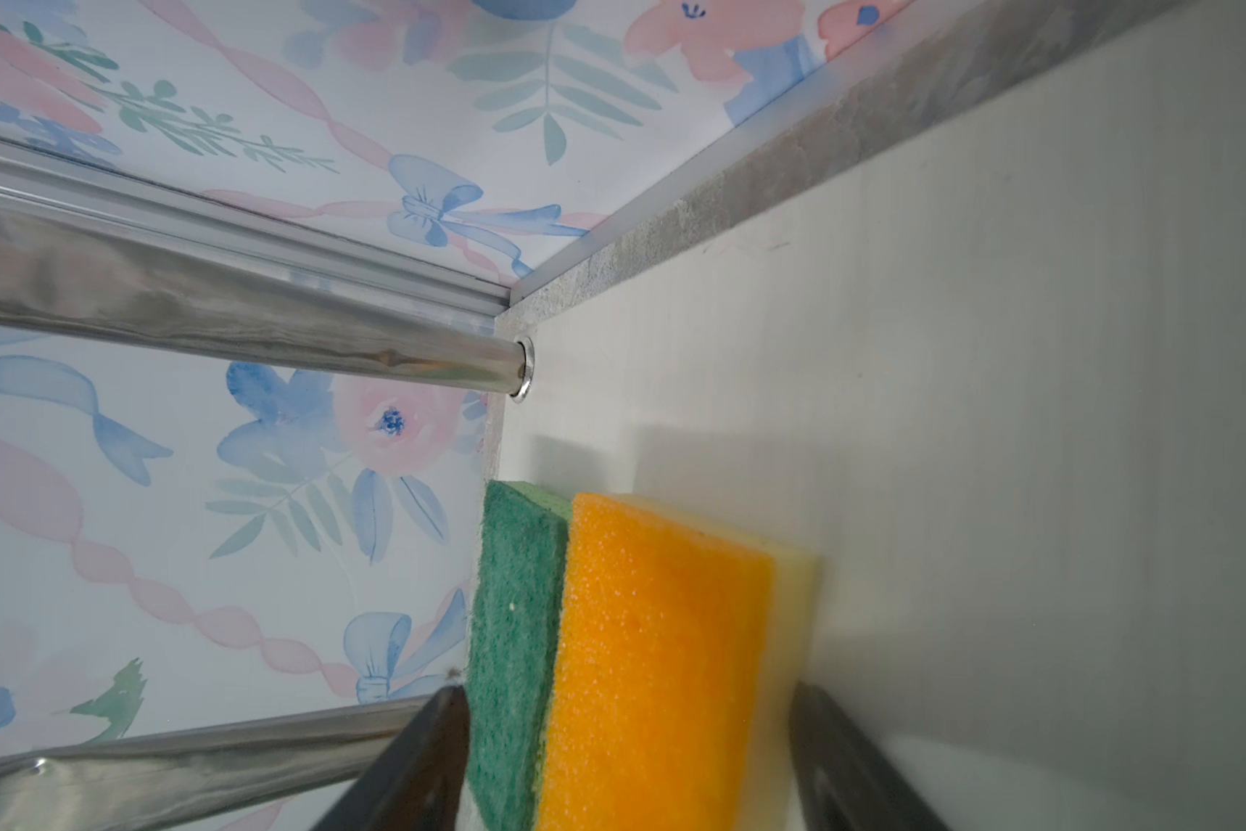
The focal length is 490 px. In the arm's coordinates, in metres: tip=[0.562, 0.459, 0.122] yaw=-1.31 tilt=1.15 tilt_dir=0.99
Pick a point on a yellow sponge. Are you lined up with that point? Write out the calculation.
Yellow sponge: pixel (687, 600)
Spot straight below the gripper: (661, 707)
Gap right in the picture ≈ 0.010 m
Gap up in the picture ≈ 0.019 m
Picture right, in the arm's axes = (cos(yaw), sin(yaw)) = (cos(-1.31), sin(-1.31)) = (0.258, -0.966)
Picture up, in the arm's axes = (-sin(yaw), cos(yaw)) = (0.966, 0.258)
Move = gap right · picture right + gap up · picture up = 0.010 · (0.258, -0.966) + 0.019 · (0.966, 0.258) = (0.021, -0.005) m
Goal = tip + move = (0.562, 0.459) + (0.021, -0.005) = (0.583, 0.454) m
Length of the move = √(0.021² + (-0.005)²) = 0.022 m
Lined up (within 0.02 m)? 0.022 ≥ 0.02, so no
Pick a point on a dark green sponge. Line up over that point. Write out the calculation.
Dark green sponge: pixel (513, 639)
Spot straight below the gripper: (661, 707)
Gap right in the picture ≈ -0.090 m
Gap up in the picture ≈ 0.005 m
Picture right, in the arm's axes = (cos(yaw), sin(yaw)) = (cos(-1.31), sin(-1.31)) = (0.258, -0.966)
Picture up, in the arm's axes = (-sin(yaw), cos(yaw)) = (0.966, 0.258)
Move = gap right · picture right + gap up · picture up = -0.090 · (0.258, -0.966) + 0.005 · (0.966, 0.258) = (-0.018, 0.088) m
Goal = tip + move = (0.562, 0.459) + (-0.018, 0.088) = (0.544, 0.547) m
Length of the move = √((-0.018)² + 0.088²) = 0.090 m
Lined up already (within 0.02 m)? 0.090 ≥ 0.02, so no
